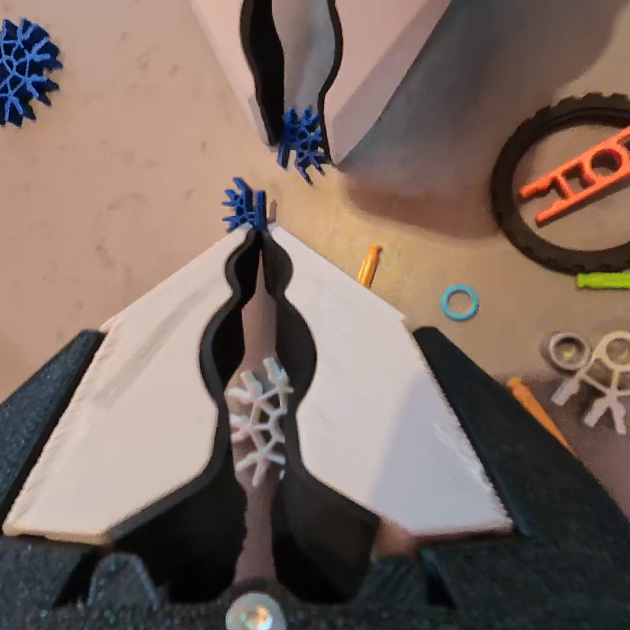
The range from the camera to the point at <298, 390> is 14.1 cm.
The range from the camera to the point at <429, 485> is 7.2 cm.
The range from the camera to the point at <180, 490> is 6.7 cm.
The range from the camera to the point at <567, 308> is 14.1 cm.
